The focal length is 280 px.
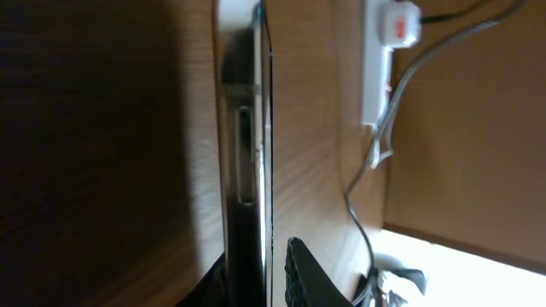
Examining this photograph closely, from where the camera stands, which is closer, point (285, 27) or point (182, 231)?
point (182, 231)

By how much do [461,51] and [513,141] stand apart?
233 mm

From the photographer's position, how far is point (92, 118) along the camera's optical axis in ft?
0.267

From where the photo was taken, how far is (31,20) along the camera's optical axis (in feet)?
0.220

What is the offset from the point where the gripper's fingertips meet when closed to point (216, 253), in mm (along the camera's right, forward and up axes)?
(-27, 42, -16)

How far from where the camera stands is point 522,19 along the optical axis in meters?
0.546

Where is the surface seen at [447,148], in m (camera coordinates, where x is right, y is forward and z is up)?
(0.435, 0.687, 0.013)

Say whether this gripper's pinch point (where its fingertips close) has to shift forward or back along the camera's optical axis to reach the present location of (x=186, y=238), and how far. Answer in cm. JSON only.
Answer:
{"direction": "forward", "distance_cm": 2.4}

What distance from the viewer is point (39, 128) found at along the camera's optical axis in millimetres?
71

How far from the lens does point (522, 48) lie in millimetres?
557

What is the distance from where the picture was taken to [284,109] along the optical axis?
18.6 centimetres

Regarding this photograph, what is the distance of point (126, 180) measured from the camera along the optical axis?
93 millimetres

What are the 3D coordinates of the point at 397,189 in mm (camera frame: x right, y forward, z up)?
(358, 794, -102)

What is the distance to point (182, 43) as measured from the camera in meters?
0.108

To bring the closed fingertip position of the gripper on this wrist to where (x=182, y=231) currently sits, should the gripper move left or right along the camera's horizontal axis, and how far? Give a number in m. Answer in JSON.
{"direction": "left", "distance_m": 0.037}

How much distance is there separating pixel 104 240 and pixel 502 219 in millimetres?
862

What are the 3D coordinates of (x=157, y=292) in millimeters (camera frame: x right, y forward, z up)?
(-46, 108, -54)

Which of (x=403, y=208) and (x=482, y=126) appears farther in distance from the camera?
(x=403, y=208)

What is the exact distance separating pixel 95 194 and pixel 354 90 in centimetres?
30.9

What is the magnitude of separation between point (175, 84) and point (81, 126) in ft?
0.124

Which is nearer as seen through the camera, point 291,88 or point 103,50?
point 103,50

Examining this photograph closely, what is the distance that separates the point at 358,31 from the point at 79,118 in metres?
0.322

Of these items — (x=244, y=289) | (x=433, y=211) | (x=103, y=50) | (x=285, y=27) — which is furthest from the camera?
(x=433, y=211)

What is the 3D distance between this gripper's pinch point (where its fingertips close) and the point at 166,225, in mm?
44

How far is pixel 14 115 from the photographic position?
2.61 inches

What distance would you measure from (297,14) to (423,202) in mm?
740

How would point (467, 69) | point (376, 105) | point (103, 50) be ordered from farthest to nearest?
1. point (467, 69)
2. point (376, 105)
3. point (103, 50)
